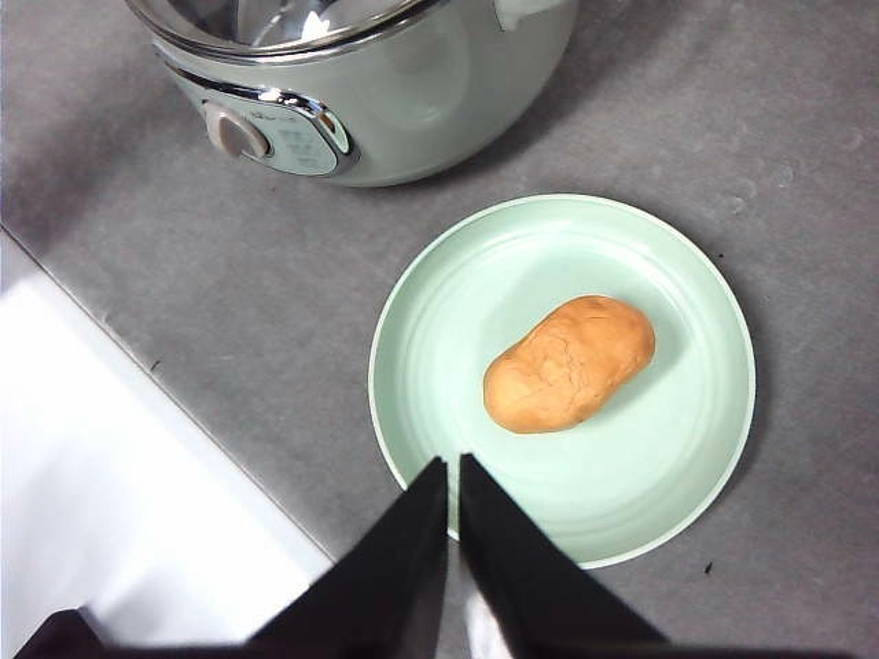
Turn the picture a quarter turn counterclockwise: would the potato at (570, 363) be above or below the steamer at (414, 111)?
Above
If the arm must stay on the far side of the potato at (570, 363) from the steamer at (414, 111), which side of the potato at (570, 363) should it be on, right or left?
Right
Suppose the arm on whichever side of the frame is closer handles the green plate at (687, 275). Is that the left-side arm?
No
